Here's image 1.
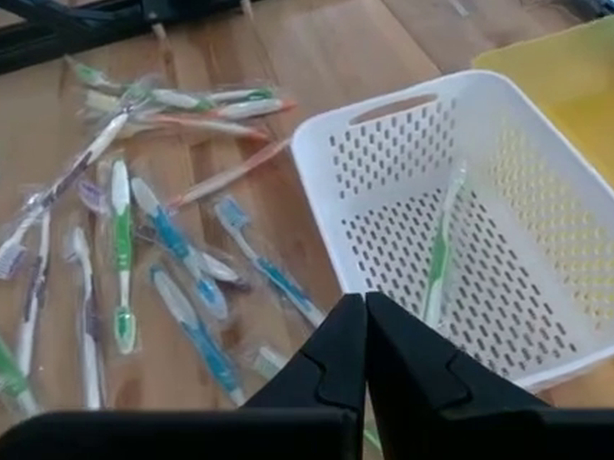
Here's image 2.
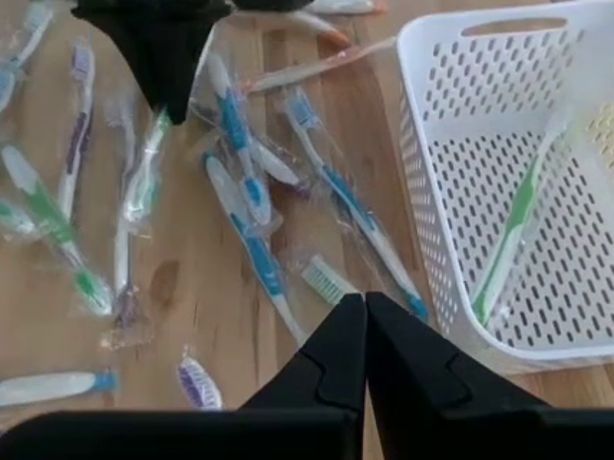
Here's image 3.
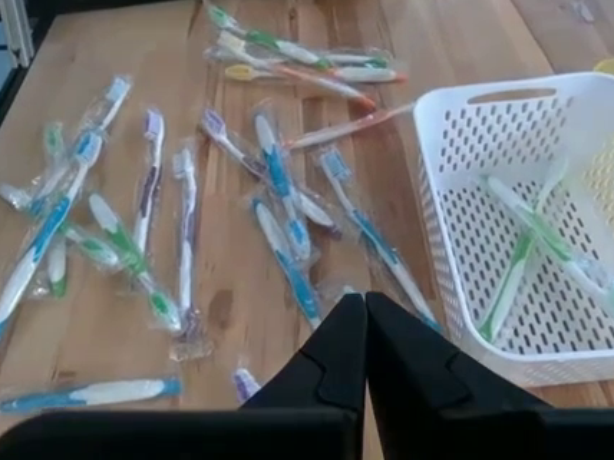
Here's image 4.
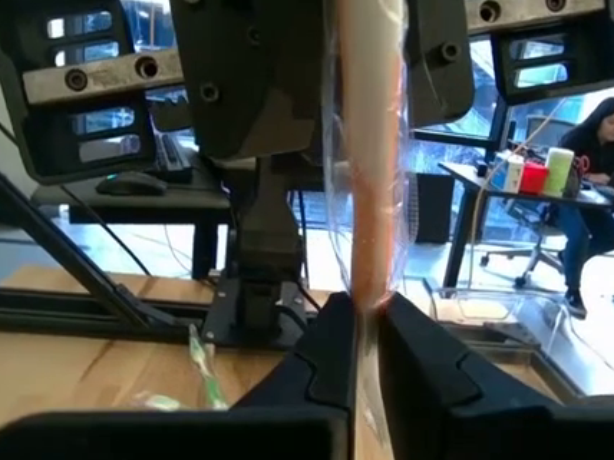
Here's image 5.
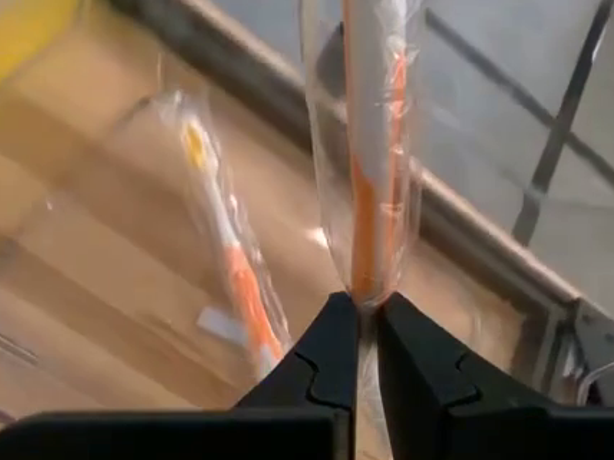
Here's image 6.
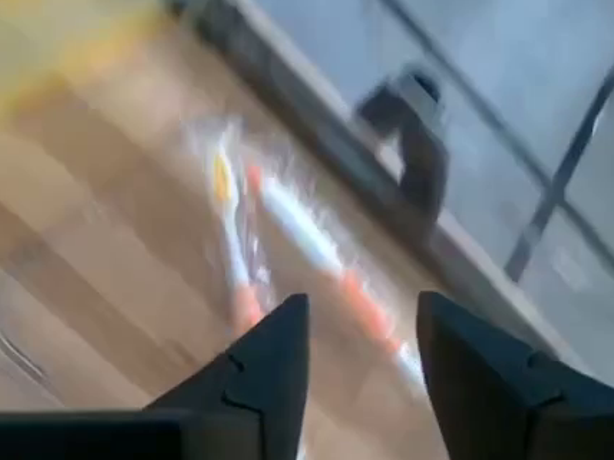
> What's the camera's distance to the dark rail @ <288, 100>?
23.5 centimeters
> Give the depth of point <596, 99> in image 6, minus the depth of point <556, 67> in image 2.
184.6 centimeters
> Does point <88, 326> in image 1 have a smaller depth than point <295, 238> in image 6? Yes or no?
no
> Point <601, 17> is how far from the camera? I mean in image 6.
236.0 centimeters
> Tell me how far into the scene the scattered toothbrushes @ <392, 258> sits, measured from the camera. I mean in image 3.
33.4 centimeters
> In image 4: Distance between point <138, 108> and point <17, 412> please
40.9 centimeters
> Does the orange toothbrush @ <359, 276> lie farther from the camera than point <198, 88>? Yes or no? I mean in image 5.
no
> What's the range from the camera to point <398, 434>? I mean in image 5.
7.9 centimeters
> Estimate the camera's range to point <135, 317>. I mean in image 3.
33.8 centimeters
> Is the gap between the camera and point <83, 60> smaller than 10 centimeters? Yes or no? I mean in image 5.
no
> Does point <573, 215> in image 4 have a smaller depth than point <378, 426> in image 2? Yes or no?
no
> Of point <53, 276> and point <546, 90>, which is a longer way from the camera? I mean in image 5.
point <546, 90>
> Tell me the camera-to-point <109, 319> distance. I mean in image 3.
33.9 centimeters
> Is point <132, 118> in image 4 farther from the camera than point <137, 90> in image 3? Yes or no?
no
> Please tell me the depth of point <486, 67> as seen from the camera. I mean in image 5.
158.6 centimeters
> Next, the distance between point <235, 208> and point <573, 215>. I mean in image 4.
298.2 centimeters
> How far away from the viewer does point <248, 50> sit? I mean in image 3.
50.5 centimeters
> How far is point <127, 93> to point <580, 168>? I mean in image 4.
248.0 centimeters
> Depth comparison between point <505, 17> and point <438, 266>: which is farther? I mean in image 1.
point <505, 17>
